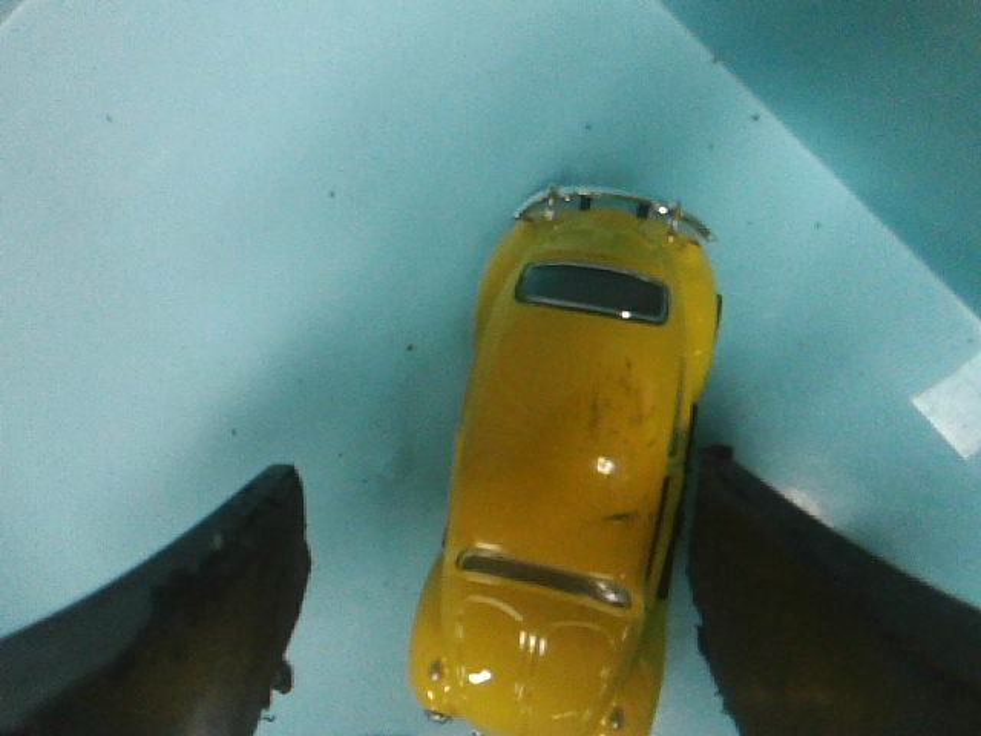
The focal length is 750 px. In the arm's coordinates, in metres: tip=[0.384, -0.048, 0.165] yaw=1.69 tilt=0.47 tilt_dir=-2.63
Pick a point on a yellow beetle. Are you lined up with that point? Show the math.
Yellow beetle: pixel (540, 635)
Going straight down, the gripper lands at: (494, 545)
Offset right in the image ≈ 0.008 m
Offset up in the image ≈ -0.013 m
Image right, in the arm's axes = (cos(yaw), sin(yaw)) = (cos(1.69), sin(1.69)) = (-0.119, 0.993)
Image up, in the arm's axes = (-sin(yaw), cos(yaw)) = (-0.993, -0.119)
Move = offset right × image right + offset up × image up = 0.008 × (-0.119, 0.993) + (-0.013) × (-0.993, -0.119) = (0.012, 0.009) m
Goal = tip + move = (0.384, -0.048) + (0.012, 0.009) = (0.396, -0.039) m
Length of the move = √(0.012² + 0.009²) = 0.015 m
Lined up (within 0.02 m)? 0.015 < 0.02, so yes
